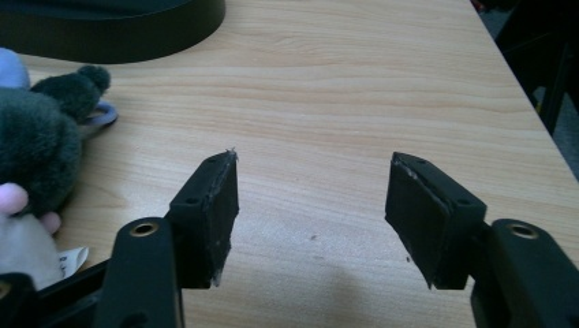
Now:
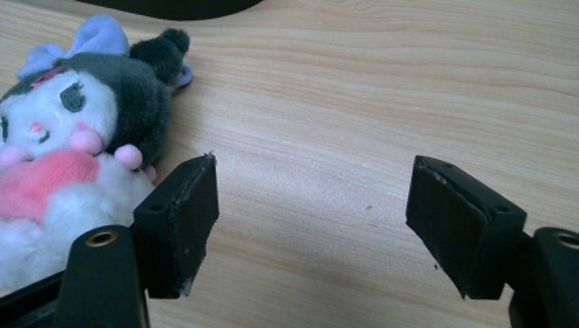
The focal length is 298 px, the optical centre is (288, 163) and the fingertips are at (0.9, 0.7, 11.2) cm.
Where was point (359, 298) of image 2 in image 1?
out of view
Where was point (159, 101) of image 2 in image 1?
[58, 134]
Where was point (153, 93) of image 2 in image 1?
[50, 125]
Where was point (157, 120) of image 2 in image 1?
[55, 156]
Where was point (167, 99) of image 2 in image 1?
[73, 133]
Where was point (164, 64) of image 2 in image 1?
[73, 98]
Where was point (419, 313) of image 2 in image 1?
out of view
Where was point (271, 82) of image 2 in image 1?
[204, 117]
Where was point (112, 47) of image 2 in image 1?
[6, 80]
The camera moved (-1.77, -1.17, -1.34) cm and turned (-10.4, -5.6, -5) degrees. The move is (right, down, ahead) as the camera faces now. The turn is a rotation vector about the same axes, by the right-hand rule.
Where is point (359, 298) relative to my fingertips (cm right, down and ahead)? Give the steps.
Match in image 1: out of view, so can't triangulate
Estimated depth ~ 12.8 cm
Right of the camera = (x - centre x) * depth / focal length = (359 - 288) * 12.8 / 298 = 3.0 cm
Down from the camera = (y - centre y) * depth / focal length = (298 - 163) * 12.8 / 298 = 5.8 cm
Offset = (right, down, depth) - fingertips = (3.0, 5.8, 12.8) - (0.9, 0.7, 11.2) = (2.1, 5.1, 1.6) cm
Would closing now pinch that exact spot? no
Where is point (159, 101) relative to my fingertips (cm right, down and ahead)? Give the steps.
Match in image 1: (58, 134)
Lens distortion: small
Without the rotation = (58, 134) rotated by (10.4, 5.6, 5) degrees = (99, 63)
Parallax in x = 99 - 159 = -60 px
Pixels from centre = 99 - 288 = -189 px
Depth = (focal length * move right - pixels from centre * move ahead) / parallax = (298 * (-1.77) - (-189) * (-1.34)) / (-60) = (-527.46 - 253.26) / (-60) = -780.72 / (-60) = 13.0 cm
Right of the camera = (x - centre x) * depth / focal length = (159 - 288) * 13.0 / 298 = -5.6 cm
Down from the camera = (y - centre y) * depth / focal length = (101 - 163) * 13.0 / 298 = -2.7 cm
Offset = (right, down, depth) - fingertips = (-5.6, -2.7, 13.0) - (0.9, 0.7, 11.2) = (-6.5, -3.4, 1.8) cm
Would closing now pinch that exact spot? no
